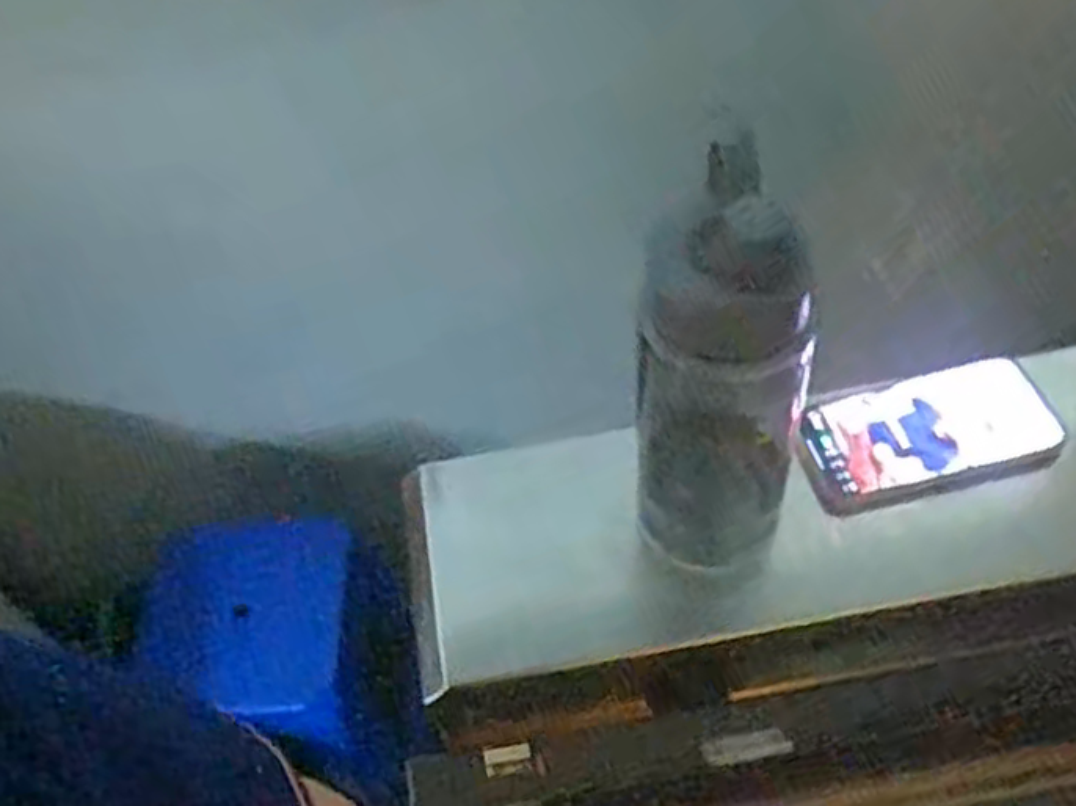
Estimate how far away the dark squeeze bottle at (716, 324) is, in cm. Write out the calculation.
Endpoints: (724, 143), (724, 571)
Actual size ≈ 23.6 cm
Size in the image = 571 - 143 = 428 px
Focal length ≈ 1030 px
Distance from the camera = focal length · actual size / size in the image = 1030 · 23.6 / 428 = 56.8 cm
